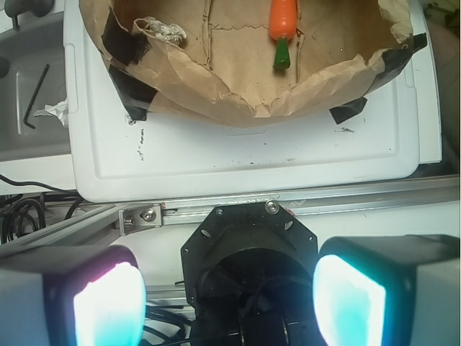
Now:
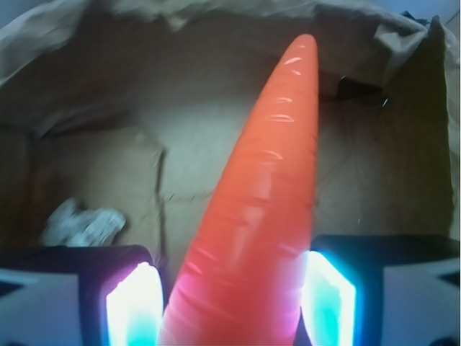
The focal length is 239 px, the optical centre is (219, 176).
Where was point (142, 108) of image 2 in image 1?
out of view
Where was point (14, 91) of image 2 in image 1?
out of view
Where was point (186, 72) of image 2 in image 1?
out of view
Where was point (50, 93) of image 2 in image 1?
out of view
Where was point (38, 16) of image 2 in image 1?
out of view
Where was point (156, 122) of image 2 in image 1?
out of view
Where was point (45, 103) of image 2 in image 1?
out of view
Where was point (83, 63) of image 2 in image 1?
out of view
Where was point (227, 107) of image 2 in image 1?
out of view
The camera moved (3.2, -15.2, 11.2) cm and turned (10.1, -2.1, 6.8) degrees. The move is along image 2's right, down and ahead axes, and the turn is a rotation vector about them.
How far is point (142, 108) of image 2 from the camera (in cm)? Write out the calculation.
Same point in image 1: out of view, so can't triangulate
Estimated depth ~ 20.5 cm
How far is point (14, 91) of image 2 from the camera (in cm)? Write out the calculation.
Same point in image 1: out of view, so can't triangulate
Estimated depth ~ 13.3 cm
